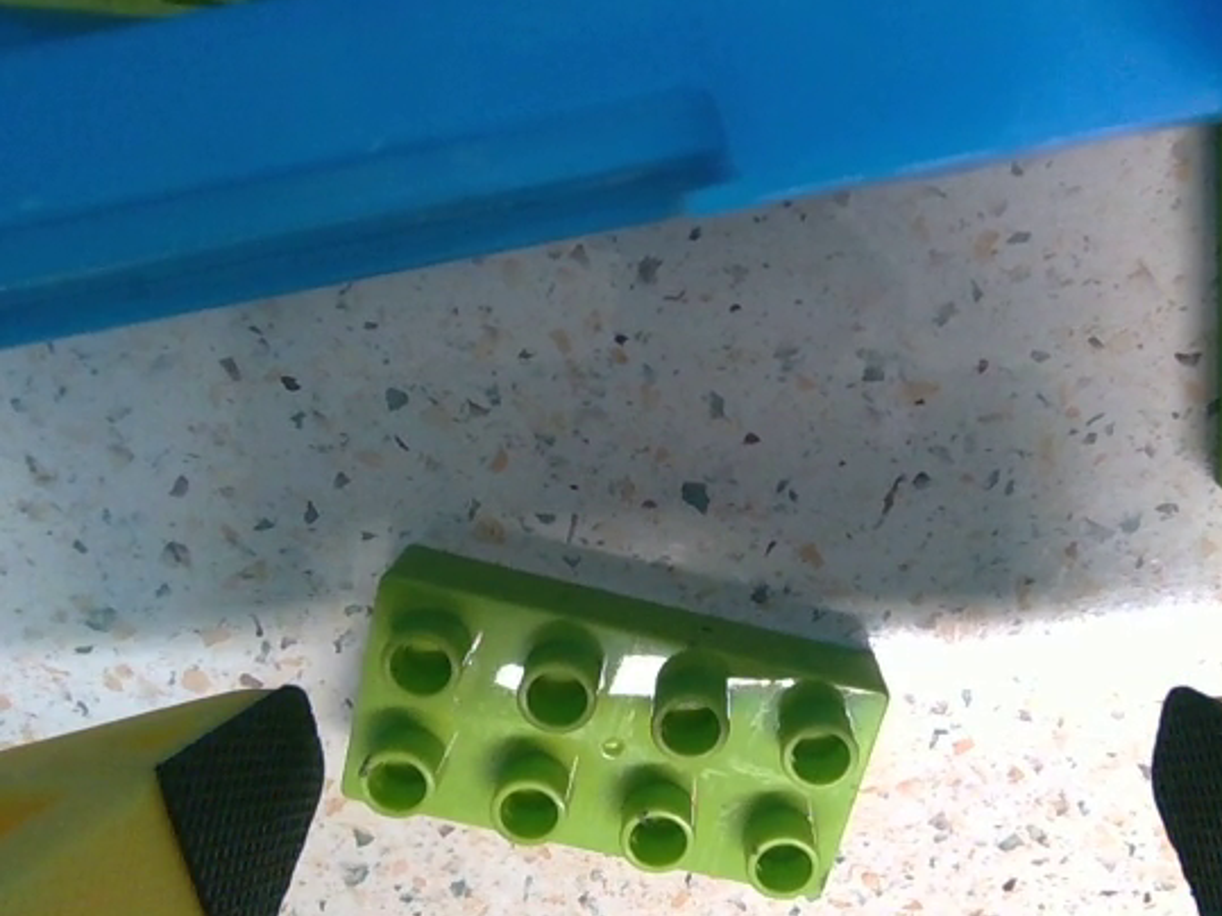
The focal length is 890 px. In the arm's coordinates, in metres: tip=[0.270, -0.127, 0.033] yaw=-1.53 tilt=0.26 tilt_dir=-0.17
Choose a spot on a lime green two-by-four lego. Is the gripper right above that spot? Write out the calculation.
Lime green two-by-four lego: at (613, 724)
Going straight down, the gripper lands at: (730, 666)
Gap right in the picture ≈ -0.015 m
Gap up in the picture ≈ -0.007 m
Picture right, in the arm's axes = (cos(yaw), sin(yaw)) = (cos(-1.53), sin(-1.53)) = (0.041, -0.999)
Picture up, in the arm's axes = (-sin(yaw), cos(yaw)) = (0.999, 0.041)
Move = gap right * picture right + gap up * picture up = -0.015 * (0.041, -0.999) + (-0.007) * (0.999, 0.041) = (-0.008, 0.015) m
Target = tip + move = (0.270, -0.127) + (-0.008, 0.015) = (0.262, -0.112) m
Distance to move = sqrt((-0.008)^2 + 0.015^2) = 0.017 m
Lined up (within 0.02 m)? 0.017 < 0.02, so yes
